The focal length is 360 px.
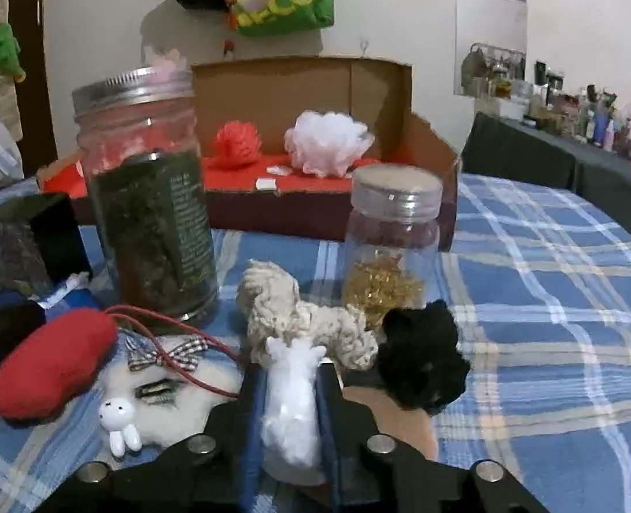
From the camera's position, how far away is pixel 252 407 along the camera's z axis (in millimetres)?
89

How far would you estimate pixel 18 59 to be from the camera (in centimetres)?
90.9

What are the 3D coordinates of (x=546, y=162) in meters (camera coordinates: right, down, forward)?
(0.555, -0.232, 0.707)

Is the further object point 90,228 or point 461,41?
point 461,41

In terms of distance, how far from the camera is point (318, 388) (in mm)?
104

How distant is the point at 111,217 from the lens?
0.14 meters

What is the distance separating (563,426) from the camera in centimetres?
11.8

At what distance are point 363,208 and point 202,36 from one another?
4.446ft

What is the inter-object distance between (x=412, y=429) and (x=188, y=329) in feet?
0.36

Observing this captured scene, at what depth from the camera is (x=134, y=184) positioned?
0.436 ft

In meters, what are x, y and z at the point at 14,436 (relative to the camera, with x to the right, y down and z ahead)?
(-0.132, 0.077, 0.100)

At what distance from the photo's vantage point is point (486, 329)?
0.18 meters

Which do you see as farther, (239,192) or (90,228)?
(90,228)

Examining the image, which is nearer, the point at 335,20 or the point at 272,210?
the point at 272,210

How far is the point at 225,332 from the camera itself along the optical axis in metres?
0.17

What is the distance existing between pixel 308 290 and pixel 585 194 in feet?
2.40
